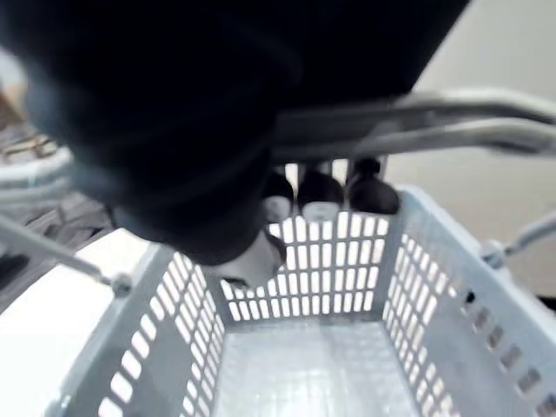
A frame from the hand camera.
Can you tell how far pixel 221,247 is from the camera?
114 mm
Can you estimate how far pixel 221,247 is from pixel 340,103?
75 mm
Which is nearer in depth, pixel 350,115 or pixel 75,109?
pixel 75,109
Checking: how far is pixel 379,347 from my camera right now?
324 mm
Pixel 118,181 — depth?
83 mm
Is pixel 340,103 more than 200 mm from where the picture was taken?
no
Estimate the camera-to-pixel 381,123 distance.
100 mm
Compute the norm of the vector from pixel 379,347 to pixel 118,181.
347 mm
